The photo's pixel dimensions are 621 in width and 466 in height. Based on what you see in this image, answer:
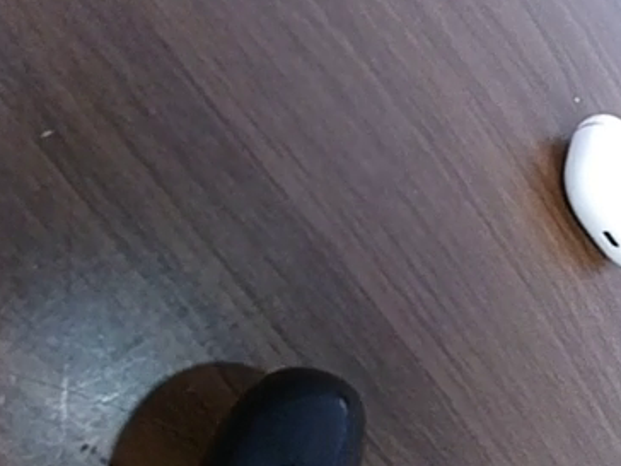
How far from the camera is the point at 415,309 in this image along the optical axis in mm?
144

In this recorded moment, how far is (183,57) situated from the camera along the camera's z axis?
0.125 m

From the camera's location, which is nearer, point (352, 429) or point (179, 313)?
point (352, 429)

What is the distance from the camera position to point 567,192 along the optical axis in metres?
0.184

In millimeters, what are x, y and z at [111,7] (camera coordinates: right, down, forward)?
(-44, -51, 119)

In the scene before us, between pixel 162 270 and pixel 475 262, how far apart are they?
0.089 meters

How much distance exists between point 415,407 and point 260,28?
0.101m

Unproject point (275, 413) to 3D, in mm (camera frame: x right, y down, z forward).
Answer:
(-5, 28, 86)

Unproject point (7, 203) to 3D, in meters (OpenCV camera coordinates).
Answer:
(-0.057, -0.006, 0.099)

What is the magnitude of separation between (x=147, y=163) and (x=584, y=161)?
0.460 ft

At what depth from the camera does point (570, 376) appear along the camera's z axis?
6.83 inches

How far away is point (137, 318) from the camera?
0.354ft

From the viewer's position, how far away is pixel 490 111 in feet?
0.585

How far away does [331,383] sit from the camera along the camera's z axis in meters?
0.095

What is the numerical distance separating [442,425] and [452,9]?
13.1cm

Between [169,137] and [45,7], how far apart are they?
1.62 inches

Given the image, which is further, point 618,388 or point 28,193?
point 618,388

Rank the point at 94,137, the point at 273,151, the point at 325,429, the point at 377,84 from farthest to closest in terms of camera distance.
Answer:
the point at 377,84 > the point at 273,151 > the point at 94,137 > the point at 325,429

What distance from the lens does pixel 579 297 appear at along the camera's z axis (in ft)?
0.604

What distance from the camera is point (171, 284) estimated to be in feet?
0.370

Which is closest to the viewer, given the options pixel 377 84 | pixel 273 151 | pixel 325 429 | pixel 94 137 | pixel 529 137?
pixel 325 429

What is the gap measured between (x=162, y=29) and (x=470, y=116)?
96mm
